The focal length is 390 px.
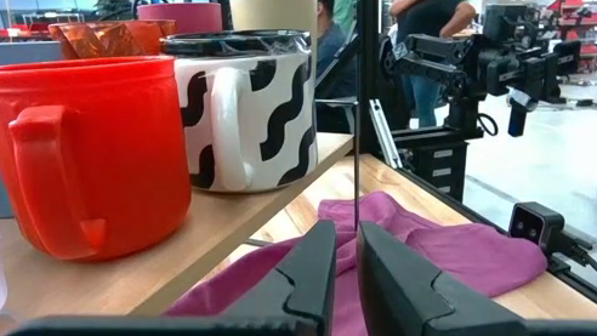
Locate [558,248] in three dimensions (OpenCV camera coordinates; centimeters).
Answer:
(28.2, 8.7, 41.0)

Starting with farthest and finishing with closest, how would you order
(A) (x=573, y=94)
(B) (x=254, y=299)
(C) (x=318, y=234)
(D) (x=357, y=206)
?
(A) (x=573, y=94), (D) (x=357, y=206), (C) (x=318, y=234), (B) (x=254, y=299)

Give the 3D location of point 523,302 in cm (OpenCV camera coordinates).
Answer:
(21.5, 12.9, 36.2)

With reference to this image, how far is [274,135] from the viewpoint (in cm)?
25.1

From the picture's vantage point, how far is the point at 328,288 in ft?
0.223

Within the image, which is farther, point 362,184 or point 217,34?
point 362,184

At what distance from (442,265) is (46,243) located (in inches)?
14.92

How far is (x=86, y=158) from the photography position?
6.37 inches

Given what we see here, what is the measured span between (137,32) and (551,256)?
455 millimetres

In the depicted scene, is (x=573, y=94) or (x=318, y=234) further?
(x=573, y=94)

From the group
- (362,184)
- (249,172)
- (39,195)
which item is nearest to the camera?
(39,195)

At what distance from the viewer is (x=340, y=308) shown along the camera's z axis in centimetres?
34.9

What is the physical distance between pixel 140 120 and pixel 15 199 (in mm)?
69

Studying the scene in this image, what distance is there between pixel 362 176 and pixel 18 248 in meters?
0.572

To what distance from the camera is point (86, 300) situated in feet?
0.546

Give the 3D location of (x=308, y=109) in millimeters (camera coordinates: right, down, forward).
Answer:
(8, -41, 277)

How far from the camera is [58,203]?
0.493ft

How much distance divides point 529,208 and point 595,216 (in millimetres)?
2454

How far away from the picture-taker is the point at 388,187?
2.170 feet

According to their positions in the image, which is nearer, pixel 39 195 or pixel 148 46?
pixel 39 195

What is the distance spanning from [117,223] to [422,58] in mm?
800

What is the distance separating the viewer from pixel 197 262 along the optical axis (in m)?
0.192

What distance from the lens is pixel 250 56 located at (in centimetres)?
23.2
